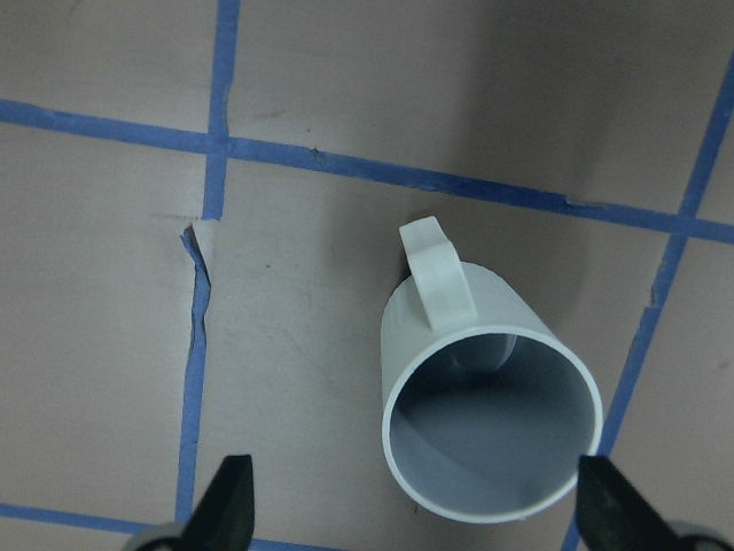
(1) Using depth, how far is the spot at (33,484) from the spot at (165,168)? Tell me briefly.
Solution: 8.3 in or so.
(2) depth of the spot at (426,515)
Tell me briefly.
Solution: Estimated at 12.9 in.
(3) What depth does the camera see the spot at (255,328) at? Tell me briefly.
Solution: Looks like 11.4 in.
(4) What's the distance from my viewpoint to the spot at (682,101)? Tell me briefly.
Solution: Its depth is about 10.1 in.
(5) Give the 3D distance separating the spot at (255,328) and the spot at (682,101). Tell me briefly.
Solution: ~9.6 in
